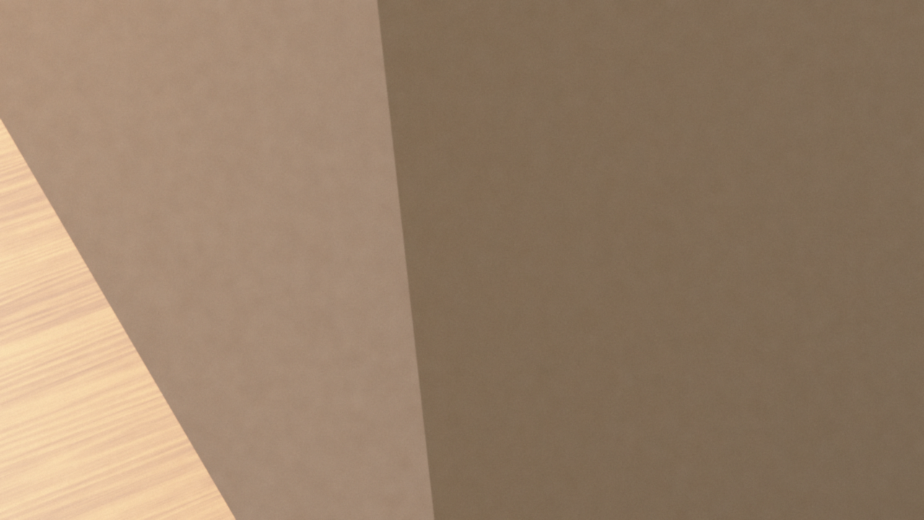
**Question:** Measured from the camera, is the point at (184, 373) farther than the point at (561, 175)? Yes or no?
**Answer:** Yes

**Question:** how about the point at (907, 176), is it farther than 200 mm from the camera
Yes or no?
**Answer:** Yes

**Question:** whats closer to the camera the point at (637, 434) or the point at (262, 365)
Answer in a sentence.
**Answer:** Pretty sure it's the point at (637, 434).

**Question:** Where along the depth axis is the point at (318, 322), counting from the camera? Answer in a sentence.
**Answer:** It's roughly 373 mm from the lens.

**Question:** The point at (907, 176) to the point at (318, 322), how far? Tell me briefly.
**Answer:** roughly 91 mm

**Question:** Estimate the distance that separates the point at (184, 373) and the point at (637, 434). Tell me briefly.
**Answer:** Around 158 mm, point to point.

